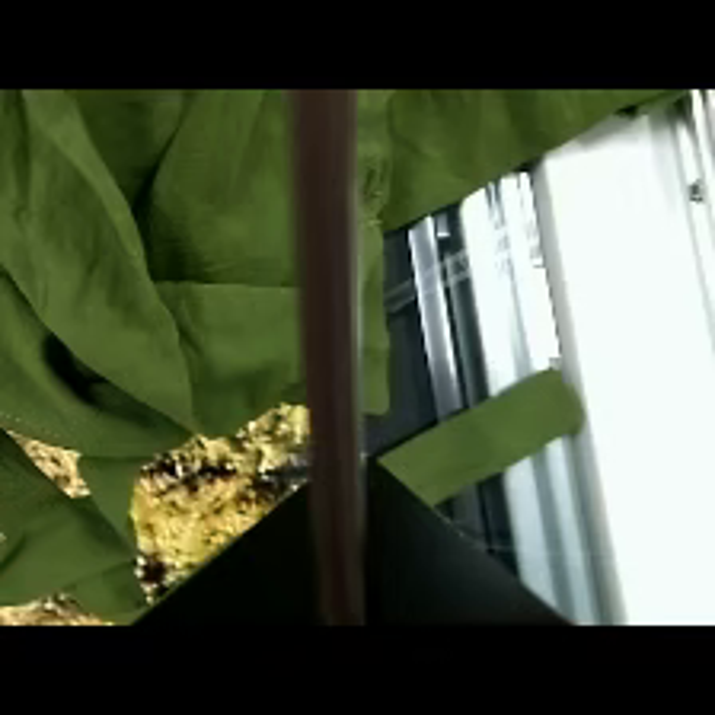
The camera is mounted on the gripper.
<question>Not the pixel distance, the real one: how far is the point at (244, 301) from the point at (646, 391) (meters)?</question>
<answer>Approximately 0.211m.</answer>
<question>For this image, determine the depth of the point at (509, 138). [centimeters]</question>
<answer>Approximately 35.7cm.</answer>
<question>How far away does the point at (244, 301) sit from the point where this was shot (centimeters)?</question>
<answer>Approximately 26.1cm.</answer>
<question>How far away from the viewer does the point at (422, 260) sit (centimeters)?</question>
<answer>Approximately 35.3cm.</answer>
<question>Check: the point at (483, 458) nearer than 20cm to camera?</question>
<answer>No.</answer>
